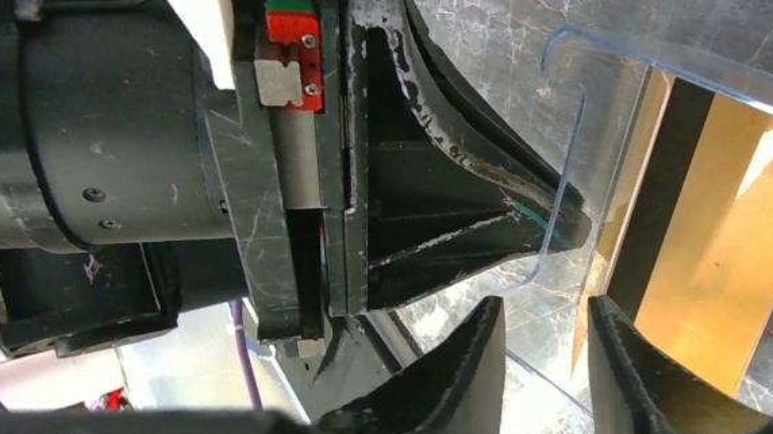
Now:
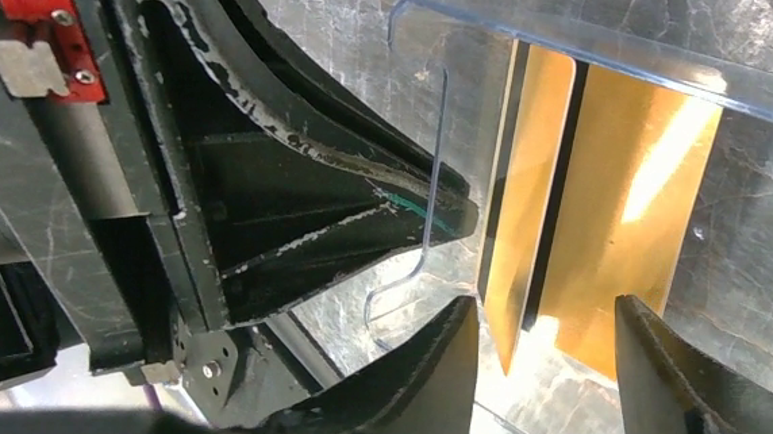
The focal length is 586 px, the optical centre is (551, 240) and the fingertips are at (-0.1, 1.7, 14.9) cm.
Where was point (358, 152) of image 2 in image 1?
[500, 163]
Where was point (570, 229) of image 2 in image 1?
[676, 249]
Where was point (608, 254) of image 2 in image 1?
[712, 277]
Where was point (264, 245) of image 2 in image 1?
[406, 241]
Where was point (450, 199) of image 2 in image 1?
[568, 212]
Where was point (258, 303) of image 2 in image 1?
[389, 293]
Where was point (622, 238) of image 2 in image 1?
[727, 262]
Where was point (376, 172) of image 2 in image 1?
[512, 183]
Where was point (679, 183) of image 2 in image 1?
out of view
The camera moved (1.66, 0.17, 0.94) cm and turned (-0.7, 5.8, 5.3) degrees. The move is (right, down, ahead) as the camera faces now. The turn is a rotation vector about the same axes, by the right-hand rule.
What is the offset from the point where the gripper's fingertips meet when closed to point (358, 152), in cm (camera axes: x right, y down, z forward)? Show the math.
Same point in image 1: (500, 163)
Lens distortion: small
Corrected for the turn = (500, 163) rotated by (0.7, -5.8, -5.3) degrees = (432, 162)
Shift in x = 432 − 358 = 74 px
Pixels from centre = 432 − 551 = -119 px
Depth = (focal length × move right − pixels from centre × move ahead) ÷ shift = (586 × 1.66 − (-119) × 0.94) ÷ 74 = (972.76 − (-111.86)) ÷ 74 = 1084.62 ÷ 74 = 14.7 cm
Right of the camera = (x − centre x) × depth ÷ focal length = (358 − 551) × 14.7 ÷ 586 = -4.8 cm
Down from the camera = (y − centre y) × depth ÷ focal length = (152 − 240) × 14.7 ÷ 586 = -2.2 cm
From the fingertips = (right, down, depth) − fingertips = (-4.8, -2.2, 14.7) − (-0.1, 1.7, 14.9) = (-4.7, -3.9, -0.2) cm
Would closing now pinch that exact spot? no
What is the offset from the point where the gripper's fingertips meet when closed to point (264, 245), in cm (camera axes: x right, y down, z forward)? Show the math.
Same point in image 1: (406, 241)
Lens distortion: small
Corrected for the turn = (406, 241) rotated by (0.7, -5.8, -5.3) degrees = (342, 250)
Shift in x = 342 − 264 = 78 px
Pixels from centre = 342 − 551 = -209 px
Depth = (focal length × move right − pixels from centre × move ahead) ÷ shift = (586 × 1.66 − (-209) × 0.94) ÷ 78 = (972.76 − (-196.46)) ÷ 78 = 1169.22 ÷ 78 = 15.0 cm
Right of the camera = (x − centre x) × depth ÷ focal length = (264 − 551) × 15.0 ÷ 586 = -7.3 cm
Down from the camera = (y − centre y) × depth ÷ focal length = (245 − 240) × 15.0 ÷ 586 = 0.1 cm
From the fingertips = (right, down, depth) − fingertips = (-7.3, 0.1, 15.0) − (-0.1, 1.7, 14.9) = (-7.2, -1.6, 0.1) cm
Would closing now pinch that exact spot? no
